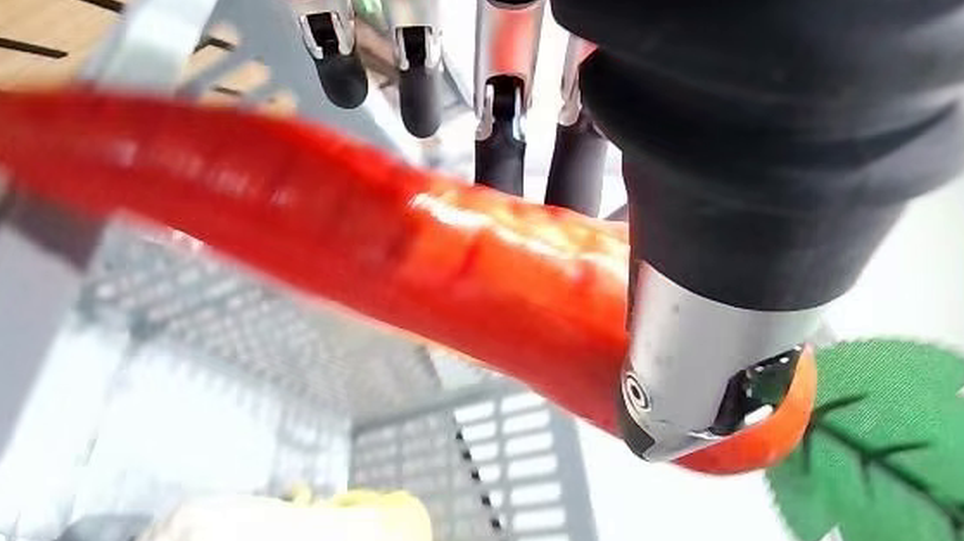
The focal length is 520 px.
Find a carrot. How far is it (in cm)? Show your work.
Position in the image: (513, 282)
Endpoints: (277, 278), (337, 134)
Size in the image = sqrt((337 - 277)^2 + (278 - 134)^2) = 156 px
Real size ≈ 3.8 cm
Distance from the camera = focal length * real size / size in the image = 520 * 3.8 / 156 = 12.7 cm
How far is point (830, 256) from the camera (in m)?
0.067
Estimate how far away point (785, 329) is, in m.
0.077
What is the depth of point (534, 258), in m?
0.118
